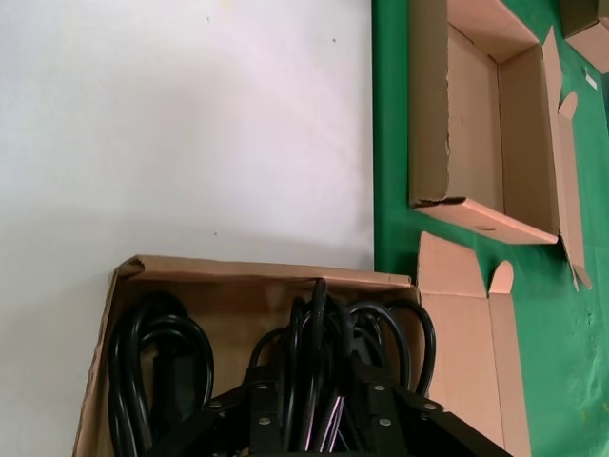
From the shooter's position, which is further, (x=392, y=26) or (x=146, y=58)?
(x=392, y=26)

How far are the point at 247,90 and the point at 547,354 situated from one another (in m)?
0.432

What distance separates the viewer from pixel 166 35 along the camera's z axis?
0.765 ft

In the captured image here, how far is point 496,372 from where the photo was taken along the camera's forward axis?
1.166 feet

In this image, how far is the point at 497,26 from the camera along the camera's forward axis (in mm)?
415

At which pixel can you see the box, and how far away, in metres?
(239,269), 0.179 metres

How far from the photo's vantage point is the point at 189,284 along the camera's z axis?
0.685 ft

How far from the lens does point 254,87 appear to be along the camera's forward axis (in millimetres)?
266

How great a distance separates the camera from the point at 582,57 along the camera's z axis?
2.197 ft

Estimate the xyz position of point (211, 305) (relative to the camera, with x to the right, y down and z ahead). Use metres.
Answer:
(-0.055, 0.043, 0.217)

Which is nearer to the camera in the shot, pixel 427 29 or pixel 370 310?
pixel 370 310

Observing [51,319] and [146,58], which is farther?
[146,58]

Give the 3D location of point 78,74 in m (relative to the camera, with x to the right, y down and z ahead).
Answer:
(-0.123, -0.084, 0.199)

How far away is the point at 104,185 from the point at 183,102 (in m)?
0.073

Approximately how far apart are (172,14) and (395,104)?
0.195 metres

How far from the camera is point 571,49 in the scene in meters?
0.643

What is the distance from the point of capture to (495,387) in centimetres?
34.9

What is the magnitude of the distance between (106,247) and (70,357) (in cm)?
5.6
